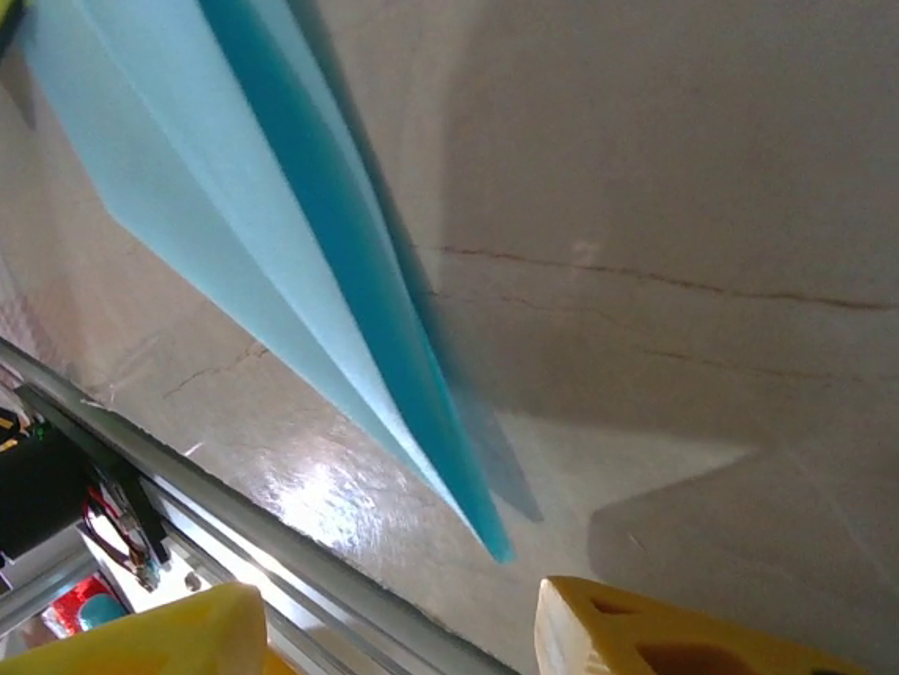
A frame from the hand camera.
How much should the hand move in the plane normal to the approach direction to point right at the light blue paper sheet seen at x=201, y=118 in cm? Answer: 3.5 cm left and 6.6 cm up in the gripper's frame.
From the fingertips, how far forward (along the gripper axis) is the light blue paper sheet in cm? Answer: The light blue paper sheet is 5.2 cm ahead.
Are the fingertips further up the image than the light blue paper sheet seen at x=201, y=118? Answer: No.
